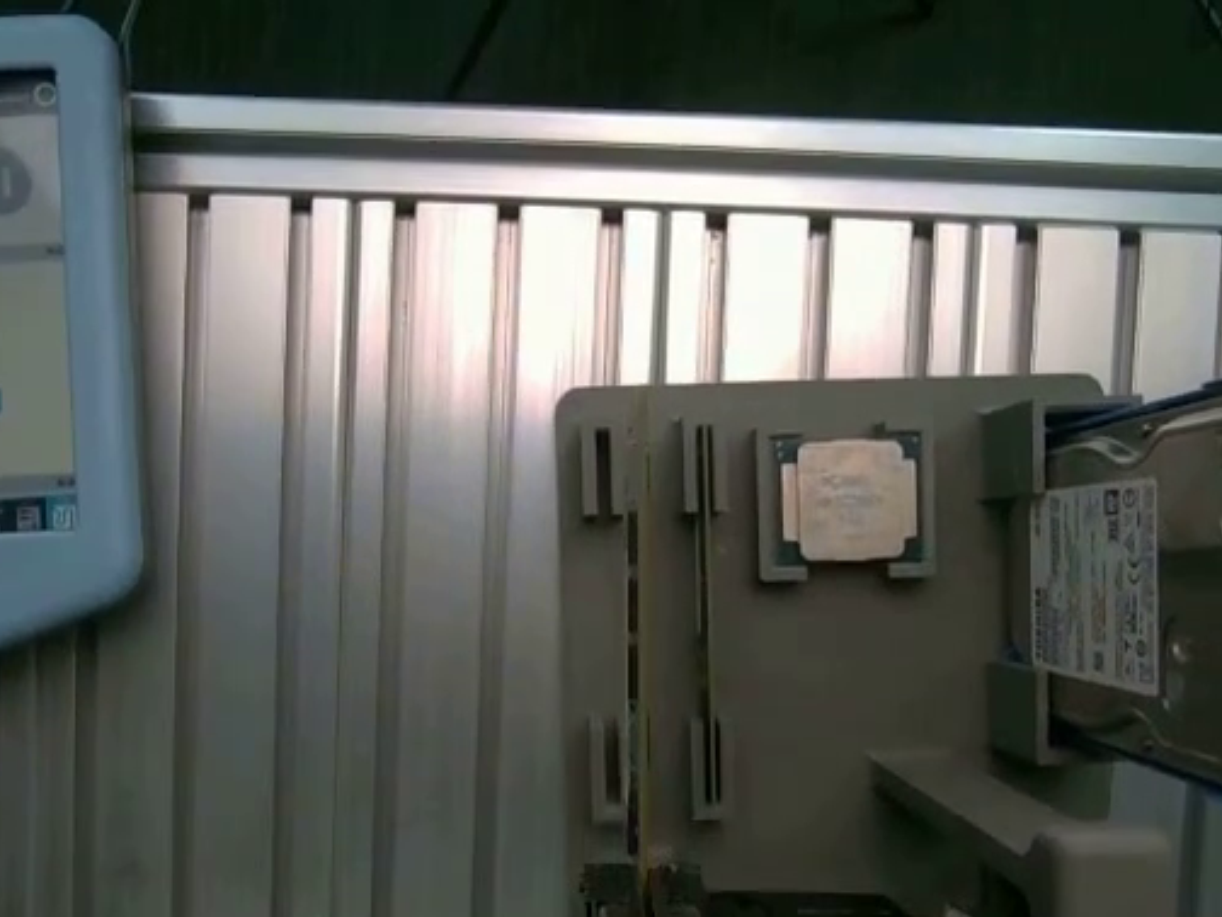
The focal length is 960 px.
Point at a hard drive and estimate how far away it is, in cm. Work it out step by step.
Position in the image: (1181, 532)
Opposite edges: (1184, 399), (1184, 775)
Size in pixels = 775 - 399 = 376 px
Actual size: about 10.2 cm
Depth = focal length * actual size / size in pixels = 960 * 10.2 / 376 = 26.0 cm
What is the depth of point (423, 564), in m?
0.369
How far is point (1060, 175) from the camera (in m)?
0.365
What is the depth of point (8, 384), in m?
0.337
